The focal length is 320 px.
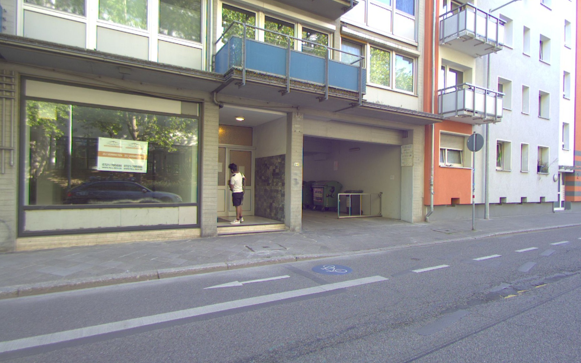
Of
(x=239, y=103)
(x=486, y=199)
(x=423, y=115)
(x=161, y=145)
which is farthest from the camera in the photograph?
(x=486, y=199)

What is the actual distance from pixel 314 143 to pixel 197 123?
28.6 ft

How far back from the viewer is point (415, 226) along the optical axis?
1088cm

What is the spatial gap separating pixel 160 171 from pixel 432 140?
1091 cm

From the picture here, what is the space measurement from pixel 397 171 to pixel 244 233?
23.5 feet

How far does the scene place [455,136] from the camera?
13685 millimetres

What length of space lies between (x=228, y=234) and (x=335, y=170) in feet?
29.3

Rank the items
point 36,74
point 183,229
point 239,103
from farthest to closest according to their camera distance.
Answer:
point 239,103, point 183,229, point 36,74

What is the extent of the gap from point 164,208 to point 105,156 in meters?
1.69

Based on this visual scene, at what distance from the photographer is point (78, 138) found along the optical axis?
1666 centimetres

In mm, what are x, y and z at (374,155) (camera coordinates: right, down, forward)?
(3597, -1072, 13917)

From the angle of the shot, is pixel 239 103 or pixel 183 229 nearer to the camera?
pixel 183 229

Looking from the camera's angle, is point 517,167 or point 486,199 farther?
point 517,167

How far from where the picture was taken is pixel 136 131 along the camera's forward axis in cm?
1103

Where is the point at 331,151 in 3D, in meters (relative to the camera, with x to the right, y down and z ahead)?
(2.12, -1.48, 16.50)

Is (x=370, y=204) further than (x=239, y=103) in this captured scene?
Yes

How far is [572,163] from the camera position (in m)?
18.9

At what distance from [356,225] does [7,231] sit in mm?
8626

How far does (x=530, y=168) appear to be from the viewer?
16.4m

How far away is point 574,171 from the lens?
19018 mm

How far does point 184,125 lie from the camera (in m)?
9.28

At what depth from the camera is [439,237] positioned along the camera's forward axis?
31.2 ft

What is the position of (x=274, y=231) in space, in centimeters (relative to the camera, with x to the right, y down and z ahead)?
(-45, 133, 903)
